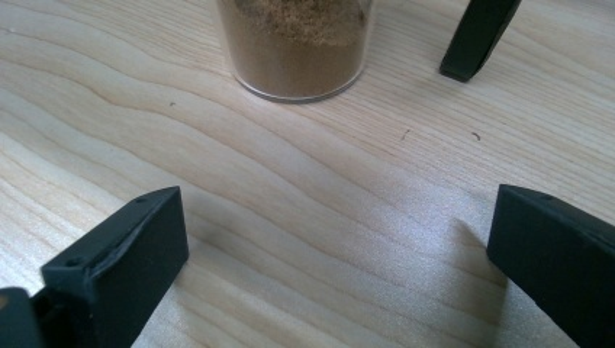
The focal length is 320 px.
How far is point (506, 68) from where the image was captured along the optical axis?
0.462 ft

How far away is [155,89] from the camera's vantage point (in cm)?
13.5

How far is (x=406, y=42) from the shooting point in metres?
0.149

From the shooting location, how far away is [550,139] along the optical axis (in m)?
0.123

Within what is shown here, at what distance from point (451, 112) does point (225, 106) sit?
0.305ft

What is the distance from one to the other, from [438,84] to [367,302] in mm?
96

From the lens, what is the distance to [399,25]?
0.155 meters

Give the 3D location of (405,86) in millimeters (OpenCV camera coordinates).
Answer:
(42, -38, 136)

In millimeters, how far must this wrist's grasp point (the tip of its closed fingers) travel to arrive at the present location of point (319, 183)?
5

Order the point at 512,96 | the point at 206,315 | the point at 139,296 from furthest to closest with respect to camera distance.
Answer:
the point at 512,96
the point at 206,315
the point at 139,296

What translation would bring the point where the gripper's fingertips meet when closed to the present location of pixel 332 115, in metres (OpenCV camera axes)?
(0.002, -0.030, 0.016)

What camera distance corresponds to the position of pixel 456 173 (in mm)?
115

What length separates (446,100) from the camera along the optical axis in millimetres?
132

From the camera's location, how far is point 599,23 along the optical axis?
0.156m

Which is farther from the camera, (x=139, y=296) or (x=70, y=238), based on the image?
(x=70, y=238)

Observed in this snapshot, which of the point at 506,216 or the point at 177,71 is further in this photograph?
the point at 177,71

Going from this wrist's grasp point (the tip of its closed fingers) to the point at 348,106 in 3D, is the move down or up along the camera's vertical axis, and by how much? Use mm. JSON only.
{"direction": "up", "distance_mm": 34}

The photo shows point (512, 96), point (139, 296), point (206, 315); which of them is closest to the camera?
point (139, 296)

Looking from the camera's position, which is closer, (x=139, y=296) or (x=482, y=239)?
(x=139, y=296)

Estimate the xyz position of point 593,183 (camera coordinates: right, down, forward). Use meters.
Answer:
(0.104, 0.003, 0.114)

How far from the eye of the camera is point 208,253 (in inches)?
4.00

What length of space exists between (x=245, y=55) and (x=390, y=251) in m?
0.086

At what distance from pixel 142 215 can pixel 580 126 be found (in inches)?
6.25

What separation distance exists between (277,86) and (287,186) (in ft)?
0.132

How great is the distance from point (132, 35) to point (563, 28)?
0.689 ft

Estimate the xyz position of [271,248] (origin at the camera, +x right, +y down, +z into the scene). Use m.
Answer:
(-0.011, 0.024, 0.102)

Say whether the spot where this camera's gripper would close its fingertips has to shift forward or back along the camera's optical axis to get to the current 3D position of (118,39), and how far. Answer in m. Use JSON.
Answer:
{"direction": "forward", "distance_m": 0.037}
